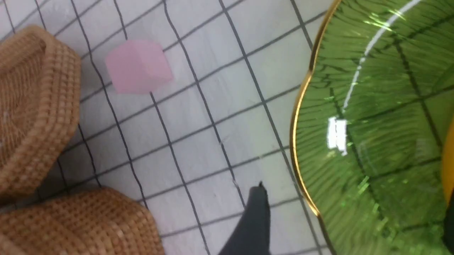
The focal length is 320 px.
**narrower than 8 cm, the pink cube seen at <136, 61>? (yes/no)**
Yes.

